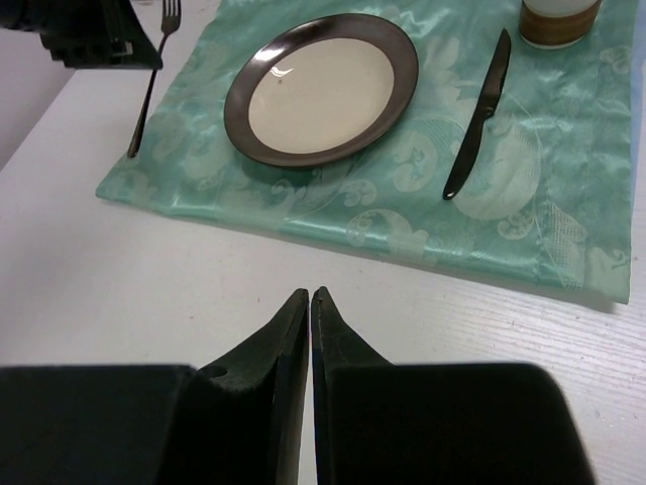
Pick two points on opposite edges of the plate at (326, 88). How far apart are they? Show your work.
True span ≈ 21.9 cm
Opposite edges: (229, 137), (413, 45)
Span in pixels = sqrt((413 - 229)^2 + (137 - 45)^2) = 206 px
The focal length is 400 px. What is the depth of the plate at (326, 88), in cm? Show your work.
Depth = focal length * true span / span in pixels = 400 * 21.9 / 206 = 42.5 cm
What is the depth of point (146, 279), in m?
0.43
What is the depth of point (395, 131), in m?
0.41
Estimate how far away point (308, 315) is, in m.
0.12
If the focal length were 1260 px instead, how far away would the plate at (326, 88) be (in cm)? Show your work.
Depth = focal length * true span / span in pixels = 1260 * 21.9 / 206 = 134.0 cm
